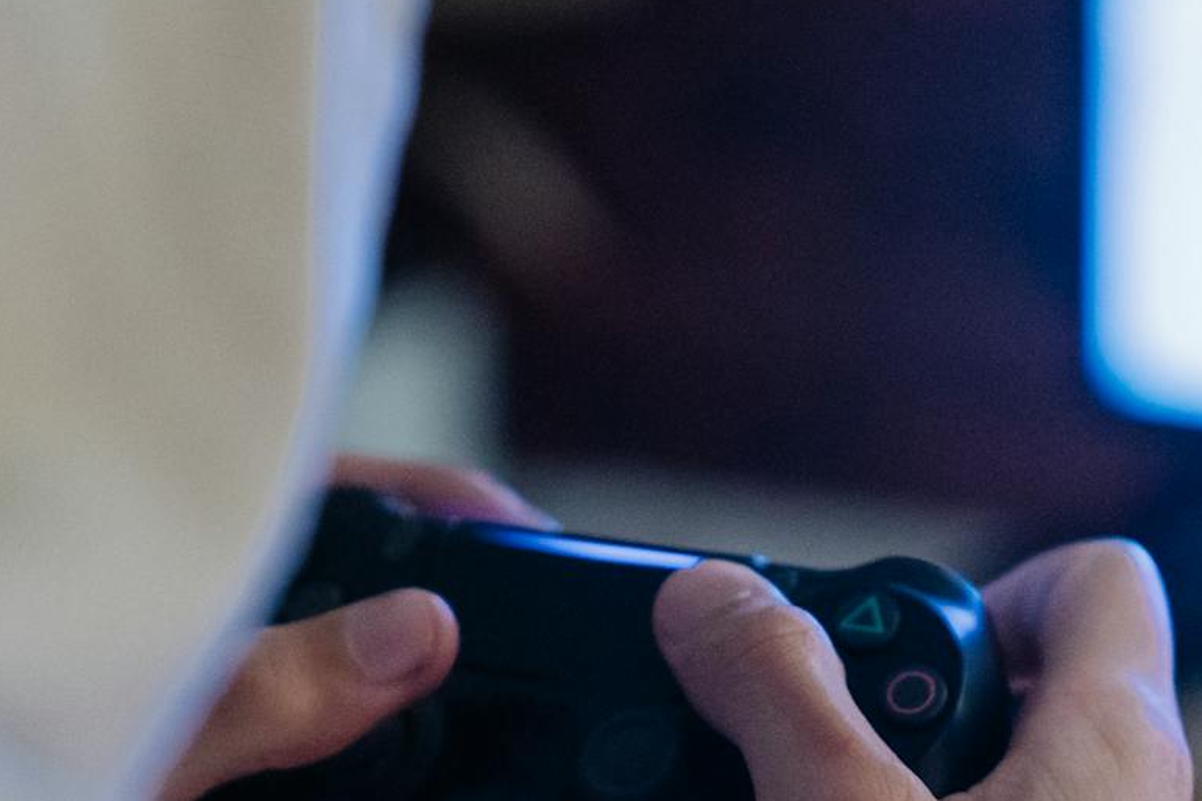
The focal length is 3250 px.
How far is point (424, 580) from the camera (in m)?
0.626
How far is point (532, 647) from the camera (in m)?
0.617
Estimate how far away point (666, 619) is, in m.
0.604
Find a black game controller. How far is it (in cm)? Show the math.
Position in the image: (608, 753)
Edge pixels: (278, 614), (973, 783)
Size in the image = sqrt((973 - 278)^2 + (783 - 614)^2) = 715 px
True size: about 13.5 cm
Depth = focal length * true size / size in the image = 3250 * 13.5 / 715 = 61.4 cm
